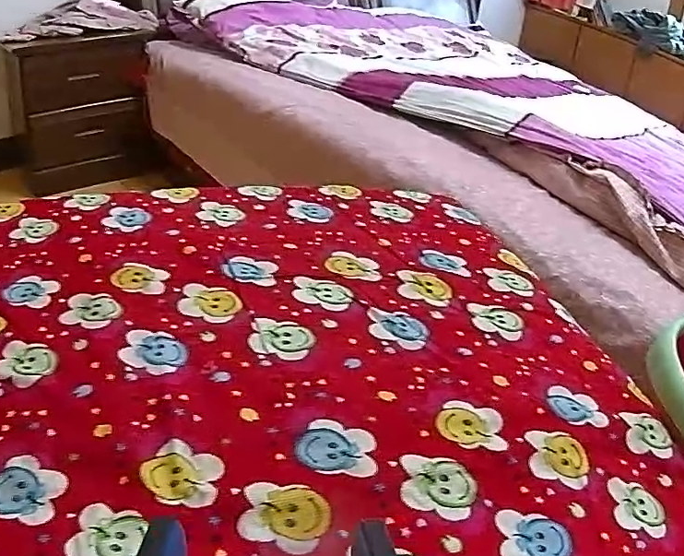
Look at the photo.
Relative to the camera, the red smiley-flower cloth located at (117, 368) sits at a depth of 277 millimetres.
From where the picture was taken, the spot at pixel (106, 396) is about 259 millimetres away.
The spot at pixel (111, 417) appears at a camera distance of 249 millimetres.
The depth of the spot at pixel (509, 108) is 1075 millimetres.
